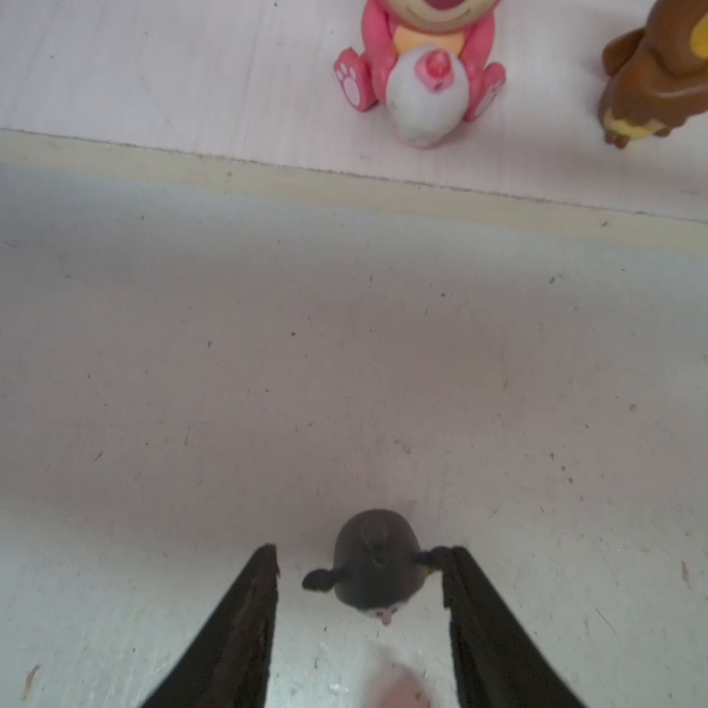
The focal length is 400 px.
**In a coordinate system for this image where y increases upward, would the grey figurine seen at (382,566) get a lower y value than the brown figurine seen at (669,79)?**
yes

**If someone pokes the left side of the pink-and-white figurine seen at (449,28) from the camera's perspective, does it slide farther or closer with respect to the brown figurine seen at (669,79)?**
closer

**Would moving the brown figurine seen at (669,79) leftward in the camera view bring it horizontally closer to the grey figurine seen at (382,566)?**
yes

